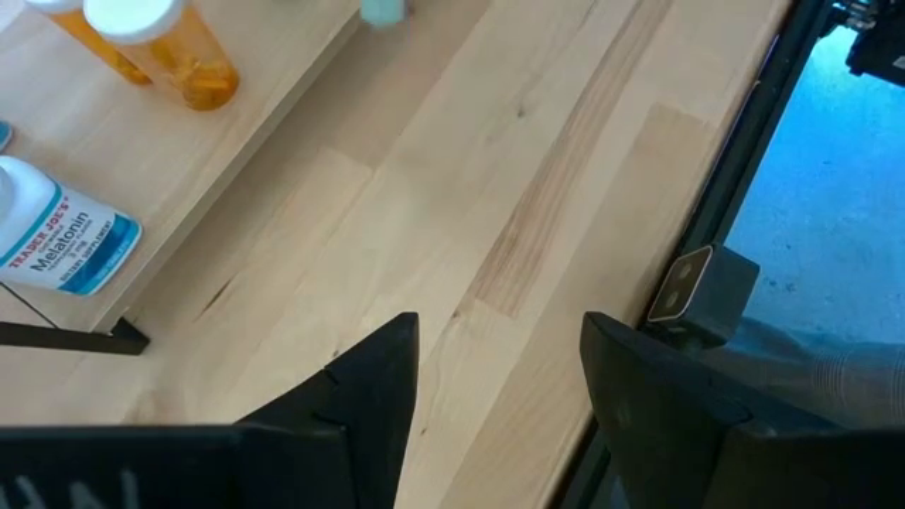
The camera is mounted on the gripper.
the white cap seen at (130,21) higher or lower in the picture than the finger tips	Higher
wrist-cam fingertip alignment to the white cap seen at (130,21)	16 cm left, then 9 cm up
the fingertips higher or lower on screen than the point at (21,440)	Higher
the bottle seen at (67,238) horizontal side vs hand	Left
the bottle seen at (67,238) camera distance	21 cm
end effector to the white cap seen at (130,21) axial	14 cm
